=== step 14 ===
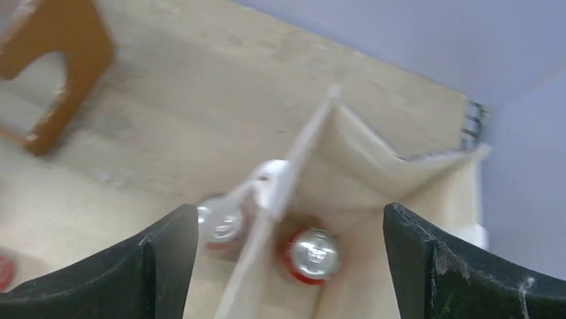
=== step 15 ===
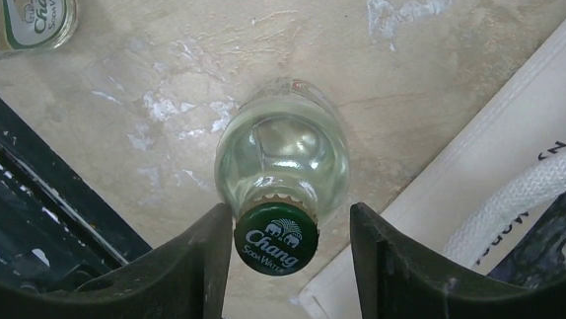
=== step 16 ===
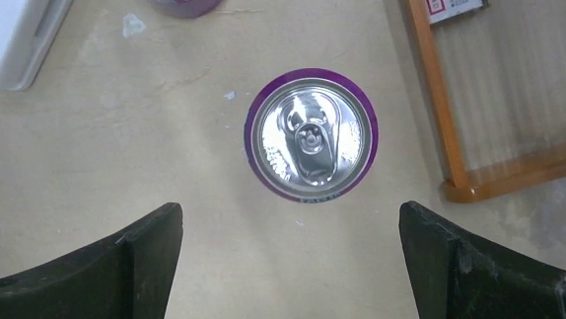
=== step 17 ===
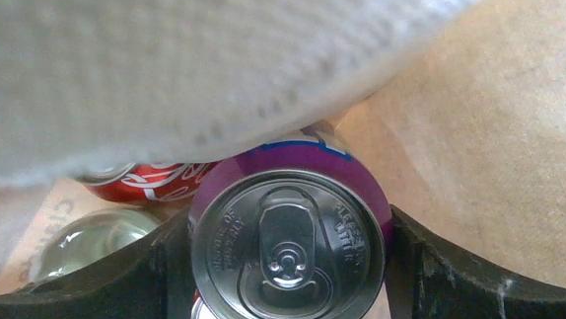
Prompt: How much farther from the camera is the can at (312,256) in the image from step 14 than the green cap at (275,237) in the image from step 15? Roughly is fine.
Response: 31 cm

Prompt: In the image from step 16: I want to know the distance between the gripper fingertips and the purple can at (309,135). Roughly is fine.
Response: 4 cm

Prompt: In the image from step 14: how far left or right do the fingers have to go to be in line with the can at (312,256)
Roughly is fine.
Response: right: 2 cm

